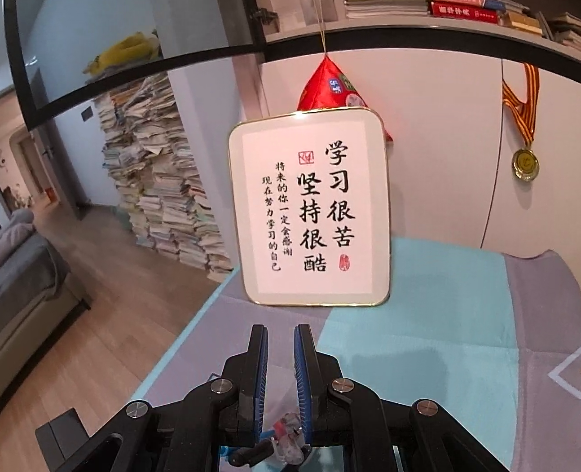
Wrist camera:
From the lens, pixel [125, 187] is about 1291 mm away.
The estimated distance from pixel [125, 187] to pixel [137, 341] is 815 mm.
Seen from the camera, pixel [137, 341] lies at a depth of 980 mm.
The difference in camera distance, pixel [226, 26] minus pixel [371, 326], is 152 mm.
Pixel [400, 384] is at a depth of 241 mm.
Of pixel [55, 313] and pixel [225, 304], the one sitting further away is pixel [55, 313].
